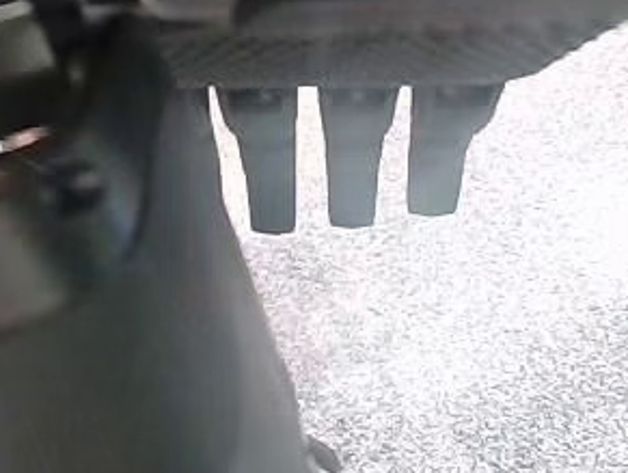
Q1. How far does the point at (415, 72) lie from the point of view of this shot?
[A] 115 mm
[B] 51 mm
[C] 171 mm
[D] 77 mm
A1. D

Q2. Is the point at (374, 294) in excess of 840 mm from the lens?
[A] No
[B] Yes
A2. A

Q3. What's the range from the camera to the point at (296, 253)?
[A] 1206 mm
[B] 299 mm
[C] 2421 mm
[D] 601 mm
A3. D

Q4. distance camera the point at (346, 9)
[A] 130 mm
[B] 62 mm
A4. B

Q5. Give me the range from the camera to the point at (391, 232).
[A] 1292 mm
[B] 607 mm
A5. B

